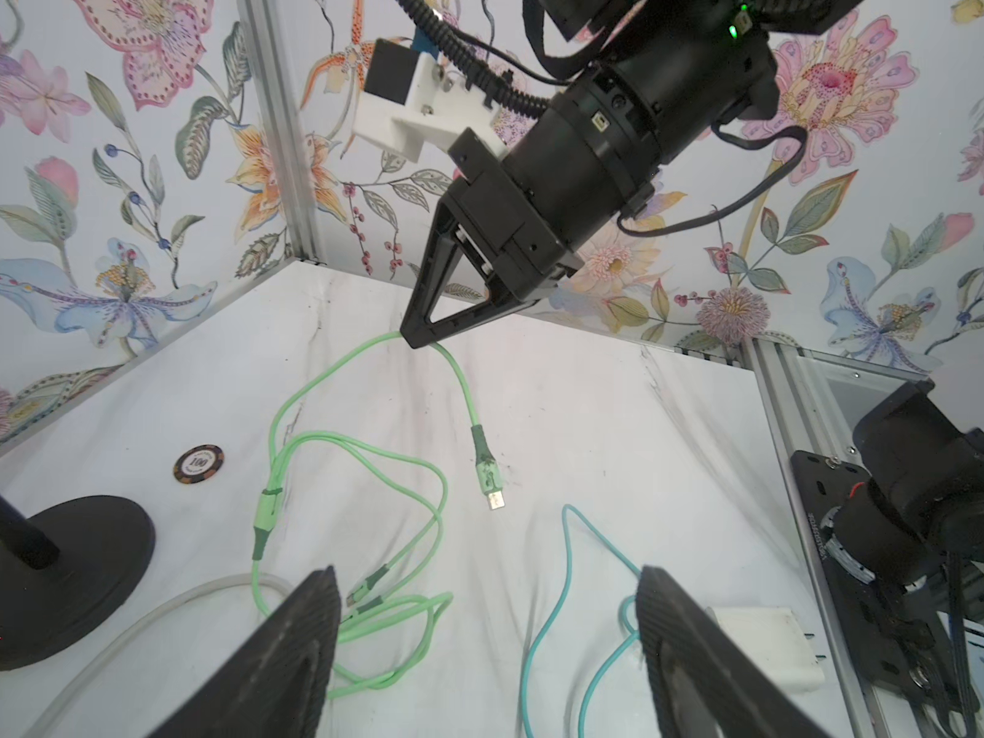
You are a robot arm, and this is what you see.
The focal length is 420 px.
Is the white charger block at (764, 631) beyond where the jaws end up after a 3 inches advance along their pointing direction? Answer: Yes.
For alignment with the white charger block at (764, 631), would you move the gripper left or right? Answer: Right.
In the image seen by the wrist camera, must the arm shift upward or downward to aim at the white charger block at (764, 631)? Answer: Down.
